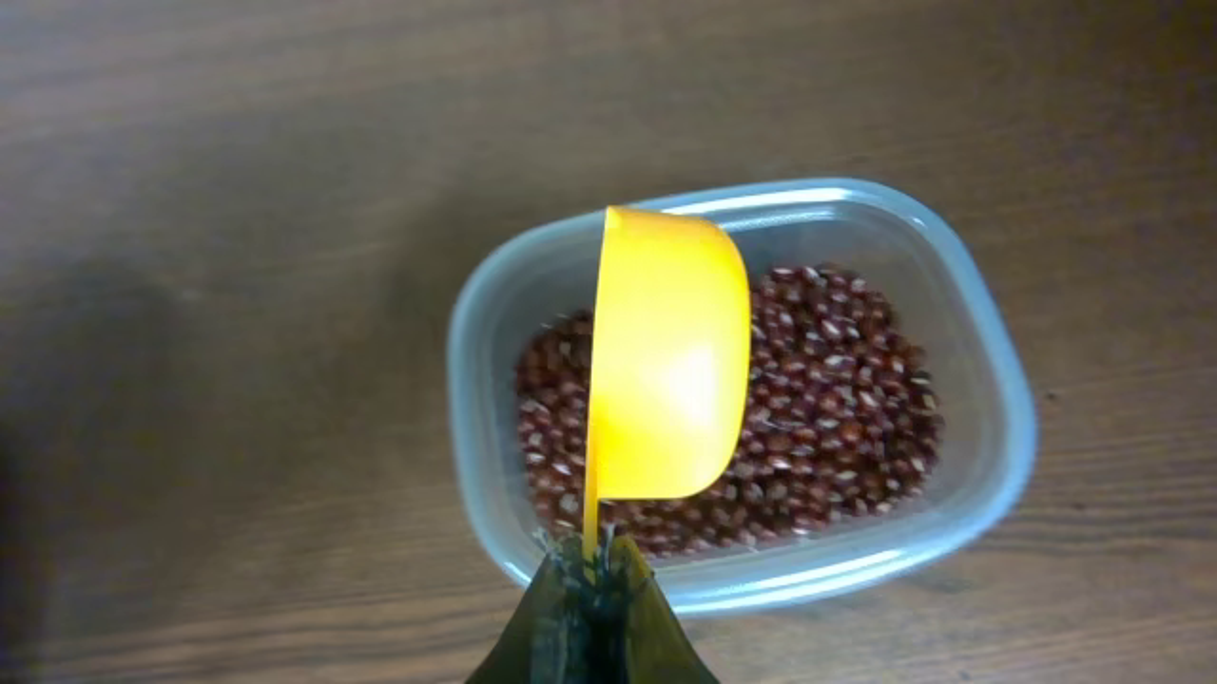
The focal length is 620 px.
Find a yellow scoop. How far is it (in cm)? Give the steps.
Location: (674, 320)
Edges: (661, 499), (679, 217)
Apparent size = sqrt((679 - 661)^2 + (499 - 217)^2) = 283 px
True size: about 5.4 cm
Distance = focal length * true size / apparent size = 620 * 5.4 / 283 = 11.8 cm
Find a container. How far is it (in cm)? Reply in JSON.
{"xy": [856, 225], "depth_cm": 20.0}
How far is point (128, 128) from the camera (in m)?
0.31
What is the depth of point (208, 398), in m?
0.26
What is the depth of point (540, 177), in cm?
29.2
